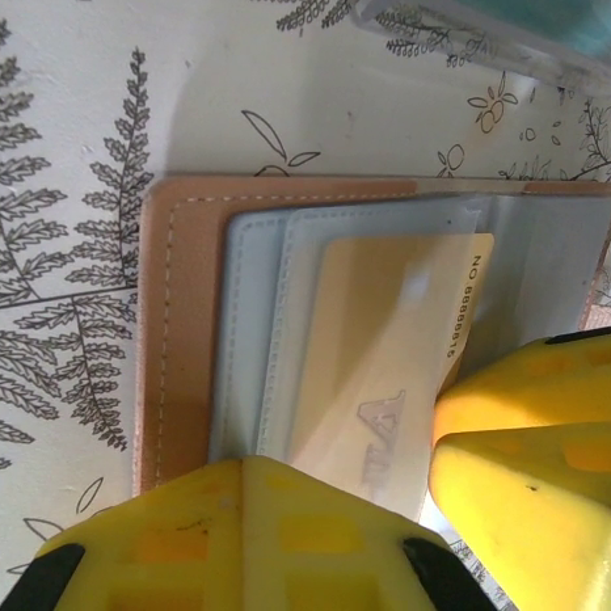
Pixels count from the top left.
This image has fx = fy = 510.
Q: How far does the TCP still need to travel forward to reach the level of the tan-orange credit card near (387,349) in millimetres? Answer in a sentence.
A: The forward offset of the tan-orange credit card near (387,349) from the gripper's fingertips along the gripper's axis is 24 mm.
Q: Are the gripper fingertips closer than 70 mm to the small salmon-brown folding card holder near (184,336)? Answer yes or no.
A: Yes.
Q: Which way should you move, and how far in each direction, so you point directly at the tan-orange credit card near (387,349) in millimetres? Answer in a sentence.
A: Aligning the claw with the tan-orange credit card near (387,349) in the tool frame takes 31 mm right and 14 mm up.
